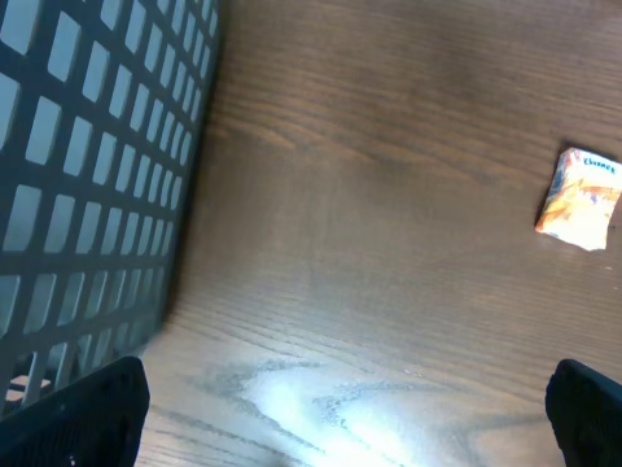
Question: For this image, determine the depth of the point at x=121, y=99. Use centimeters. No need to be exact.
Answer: approximately 23 cm

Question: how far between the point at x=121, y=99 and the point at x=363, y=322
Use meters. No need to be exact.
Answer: approximately 0.25 m

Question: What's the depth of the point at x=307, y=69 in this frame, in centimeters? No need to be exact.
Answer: approximately 39 cm

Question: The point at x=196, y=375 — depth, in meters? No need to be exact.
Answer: approximately 0.38 m

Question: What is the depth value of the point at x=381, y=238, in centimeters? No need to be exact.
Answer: approximately 37 cm

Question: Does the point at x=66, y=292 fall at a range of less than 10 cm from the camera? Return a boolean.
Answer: false

